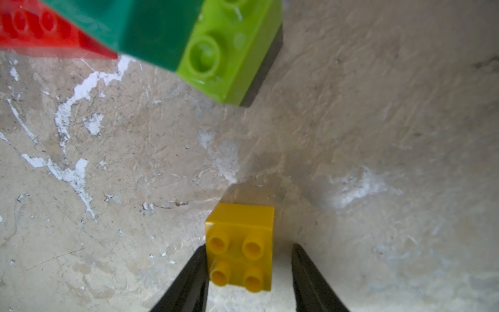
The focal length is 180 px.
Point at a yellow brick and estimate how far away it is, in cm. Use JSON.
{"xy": [238, 225], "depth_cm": 8.1}
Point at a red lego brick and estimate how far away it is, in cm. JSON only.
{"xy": [40, 38], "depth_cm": 8.3}
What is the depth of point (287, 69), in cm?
8.0
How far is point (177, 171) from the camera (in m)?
0.103
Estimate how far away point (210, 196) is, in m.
0.101
